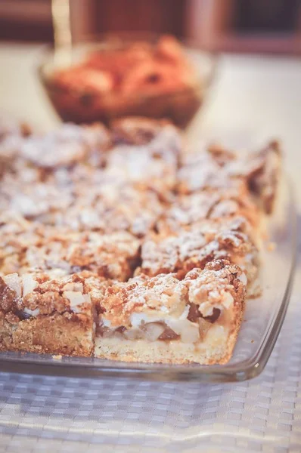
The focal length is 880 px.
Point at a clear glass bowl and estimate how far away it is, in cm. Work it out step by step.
Pixel: (131, 102)
Edges: (40, 79), (208, 88)
Apparent size = sqrt((208 - 40)**2 + (88 - 79)**2) = 168 px
True size ~ 15.5 cm
Distance from the camera = focal length * true size / apparent size = 880 * 15.5 / 168 = 81.2 cm
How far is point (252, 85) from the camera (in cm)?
104.3
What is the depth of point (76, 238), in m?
0.59
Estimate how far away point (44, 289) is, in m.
0.52
